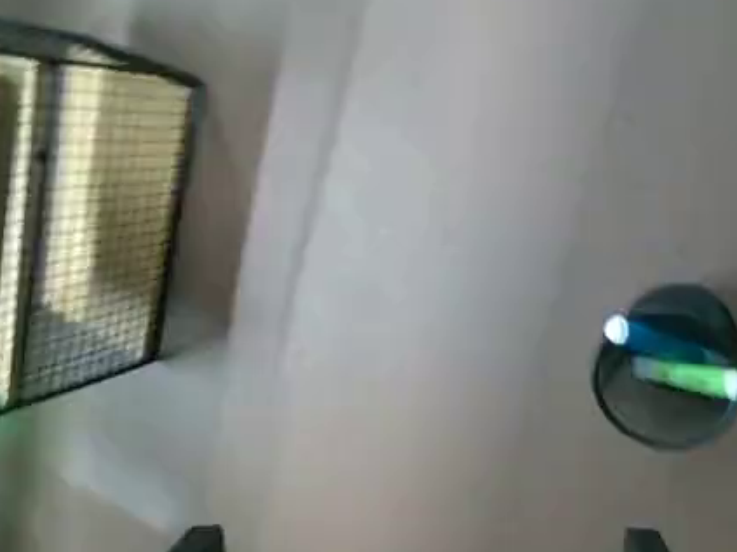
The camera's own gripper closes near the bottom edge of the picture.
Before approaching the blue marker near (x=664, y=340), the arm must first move 12.6 cm to the right and 0.0 cm up.
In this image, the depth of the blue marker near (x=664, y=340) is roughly 40.2 cm.
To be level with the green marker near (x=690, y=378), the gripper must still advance 25.1 cm.
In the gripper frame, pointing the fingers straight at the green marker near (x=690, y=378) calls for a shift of 14.3 cm to the right and 2.4 cm down.
